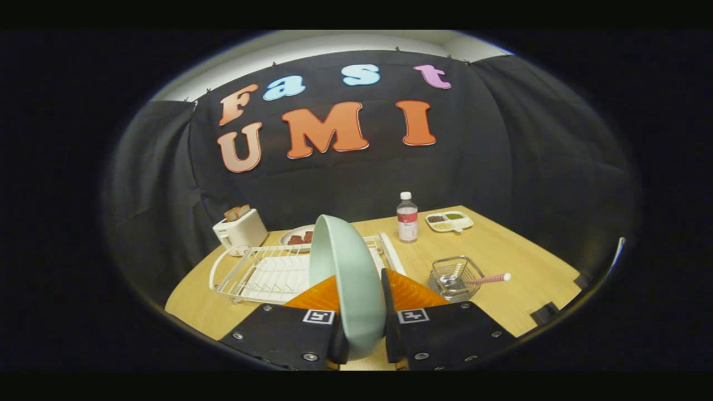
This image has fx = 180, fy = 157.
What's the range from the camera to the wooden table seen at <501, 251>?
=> 0.395 m
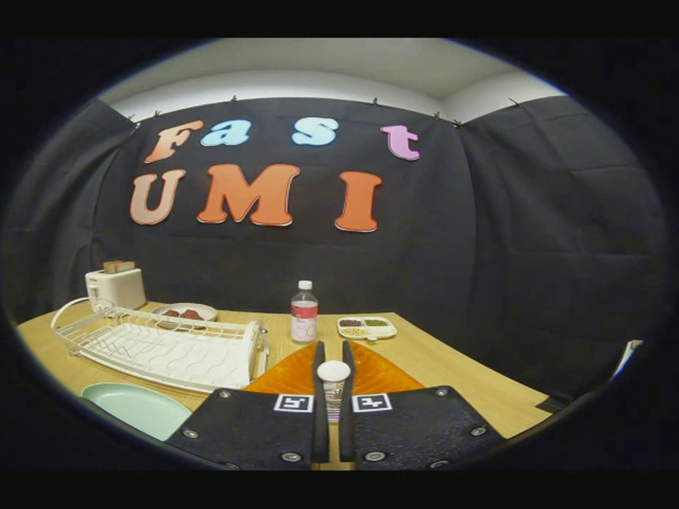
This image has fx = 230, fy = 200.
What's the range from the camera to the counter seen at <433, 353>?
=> 0.495 m
